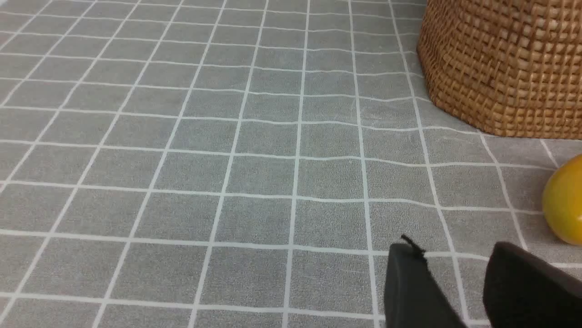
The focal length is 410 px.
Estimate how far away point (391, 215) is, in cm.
26.7
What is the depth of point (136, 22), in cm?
43.4
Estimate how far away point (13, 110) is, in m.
0.328
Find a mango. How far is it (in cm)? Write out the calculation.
Location: (565, 202)
Endpoints: (561, 165), (561, 240)
Apparent span = 240 − 165 = 75 px
Real span ≈ 4.5 cm
Depth = focal length × real span / apparent span = 410 × 4.5 / 75 = 24.6 cm
